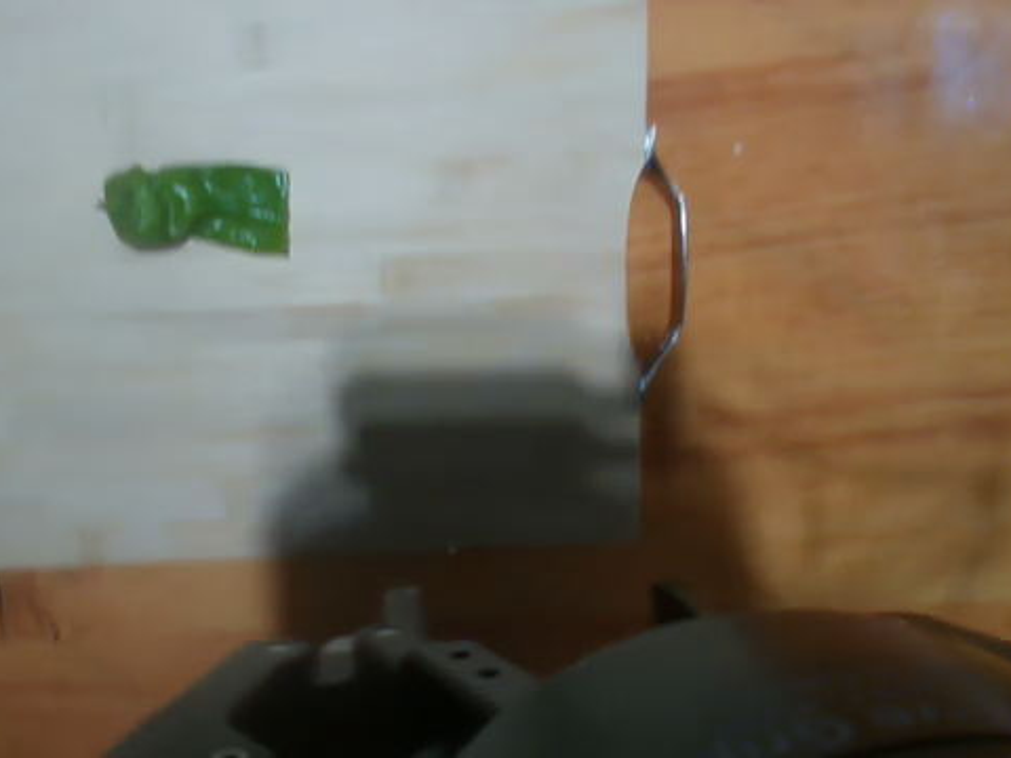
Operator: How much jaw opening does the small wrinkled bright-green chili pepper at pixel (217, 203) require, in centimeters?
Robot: 2.7 cm
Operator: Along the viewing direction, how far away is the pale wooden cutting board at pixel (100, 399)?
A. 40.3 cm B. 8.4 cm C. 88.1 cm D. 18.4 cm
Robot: A
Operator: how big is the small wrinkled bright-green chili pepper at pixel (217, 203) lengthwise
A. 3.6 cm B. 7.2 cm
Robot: B
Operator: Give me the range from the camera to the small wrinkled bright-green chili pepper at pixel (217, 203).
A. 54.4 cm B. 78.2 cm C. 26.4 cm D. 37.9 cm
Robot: D
